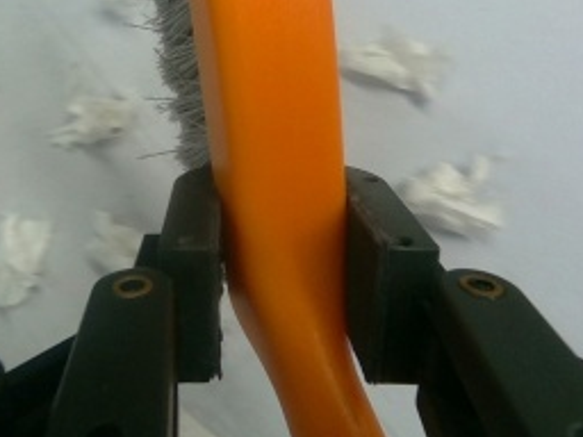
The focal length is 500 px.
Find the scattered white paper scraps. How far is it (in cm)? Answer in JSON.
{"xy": [92, 117], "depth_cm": 23.5}
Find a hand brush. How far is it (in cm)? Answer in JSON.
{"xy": [263, 78], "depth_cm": 8.2}
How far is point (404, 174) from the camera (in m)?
0.238
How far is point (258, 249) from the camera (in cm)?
8.8
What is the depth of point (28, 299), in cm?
21.0
